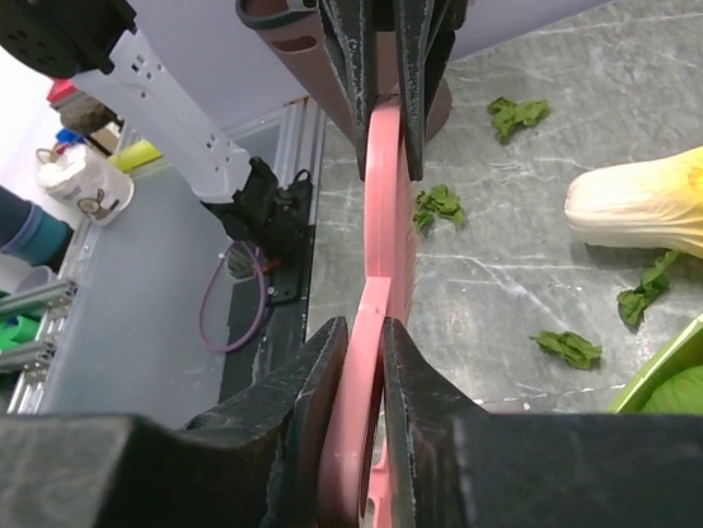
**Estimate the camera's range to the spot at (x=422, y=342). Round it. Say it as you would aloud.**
Twenty-one inches.

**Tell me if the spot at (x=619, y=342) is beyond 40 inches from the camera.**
No.

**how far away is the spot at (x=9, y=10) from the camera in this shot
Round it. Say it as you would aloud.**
Fifteen inches.

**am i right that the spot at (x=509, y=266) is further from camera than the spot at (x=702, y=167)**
Yes.

